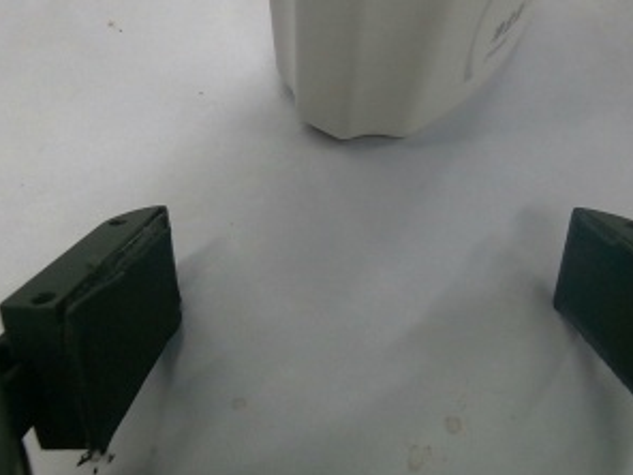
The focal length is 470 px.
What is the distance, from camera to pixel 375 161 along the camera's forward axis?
117mm

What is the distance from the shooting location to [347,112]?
0.11 metres

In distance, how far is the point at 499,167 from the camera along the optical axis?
0.12 metres

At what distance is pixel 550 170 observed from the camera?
11.5cm

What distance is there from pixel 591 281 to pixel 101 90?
12.7cm

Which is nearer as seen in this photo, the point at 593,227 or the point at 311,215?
the point at 593,227

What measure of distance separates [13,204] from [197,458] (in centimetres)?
7.5

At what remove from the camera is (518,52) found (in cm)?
13.1

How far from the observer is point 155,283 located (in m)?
0.08

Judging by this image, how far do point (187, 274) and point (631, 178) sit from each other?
0.366 feet

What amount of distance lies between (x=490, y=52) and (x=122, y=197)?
0.10 meters

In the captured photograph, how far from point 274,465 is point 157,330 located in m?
0.04

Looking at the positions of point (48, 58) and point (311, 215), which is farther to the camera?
point (48, 58)

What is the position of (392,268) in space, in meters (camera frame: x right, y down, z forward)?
(0.017, 0.007, 0.105)

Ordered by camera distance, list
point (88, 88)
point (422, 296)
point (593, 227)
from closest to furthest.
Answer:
point (593, 227), point (422, 296), point (88, 88)

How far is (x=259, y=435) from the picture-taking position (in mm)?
92

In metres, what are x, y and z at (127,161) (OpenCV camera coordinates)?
(-0.047, -0.019, 0.119)

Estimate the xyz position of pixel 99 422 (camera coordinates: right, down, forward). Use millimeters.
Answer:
(-31, 26, 67)

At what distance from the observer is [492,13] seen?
3.69 inches

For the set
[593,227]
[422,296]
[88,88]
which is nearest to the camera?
[593,227]

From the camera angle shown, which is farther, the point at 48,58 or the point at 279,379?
the point at 48,58

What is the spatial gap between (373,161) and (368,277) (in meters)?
0.03

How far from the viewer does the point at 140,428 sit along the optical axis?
93 millimetres
